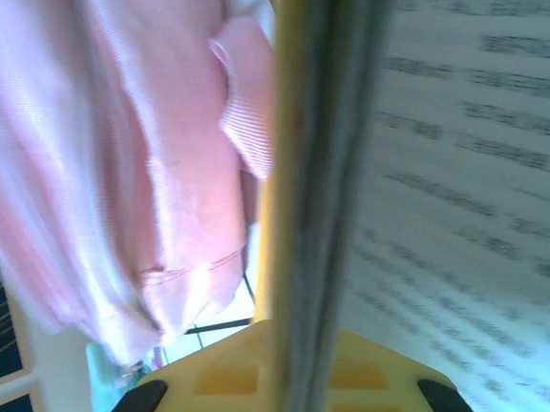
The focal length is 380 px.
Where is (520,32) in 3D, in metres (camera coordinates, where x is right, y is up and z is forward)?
(0.062, 0.044, 0.092)

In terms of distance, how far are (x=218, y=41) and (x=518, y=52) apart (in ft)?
0.36

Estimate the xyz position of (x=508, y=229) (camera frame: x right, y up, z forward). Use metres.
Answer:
(0.065, -0.007, 0.104)

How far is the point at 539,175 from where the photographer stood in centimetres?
9.5

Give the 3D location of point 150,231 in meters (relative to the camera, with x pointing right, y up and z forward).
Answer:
(-0.057, -0.011, 0.173)

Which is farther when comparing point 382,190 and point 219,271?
point 219,271

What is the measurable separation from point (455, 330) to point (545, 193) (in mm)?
53

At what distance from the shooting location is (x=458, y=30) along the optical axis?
10.3 centimetres

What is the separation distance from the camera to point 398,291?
13.8cm

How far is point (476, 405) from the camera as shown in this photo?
0.12 metres

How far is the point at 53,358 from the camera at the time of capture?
68.8 centimetres

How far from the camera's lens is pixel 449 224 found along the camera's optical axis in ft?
0.38

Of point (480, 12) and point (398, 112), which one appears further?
point (398, 112)

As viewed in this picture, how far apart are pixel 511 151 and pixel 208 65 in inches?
4.82

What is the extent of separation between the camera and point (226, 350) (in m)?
0.07

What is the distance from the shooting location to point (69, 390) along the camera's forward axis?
26.85 inches

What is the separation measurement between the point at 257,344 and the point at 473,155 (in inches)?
3.16

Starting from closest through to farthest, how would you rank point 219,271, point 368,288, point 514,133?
point 514,133, point 368,288, point 219,271

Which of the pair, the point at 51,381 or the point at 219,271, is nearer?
the point at 219,271

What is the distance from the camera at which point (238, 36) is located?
157mm

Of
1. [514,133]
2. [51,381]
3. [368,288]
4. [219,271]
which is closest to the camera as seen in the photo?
[514,133]

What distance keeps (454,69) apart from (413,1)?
0.082 ft

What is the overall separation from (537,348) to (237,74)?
0.14m
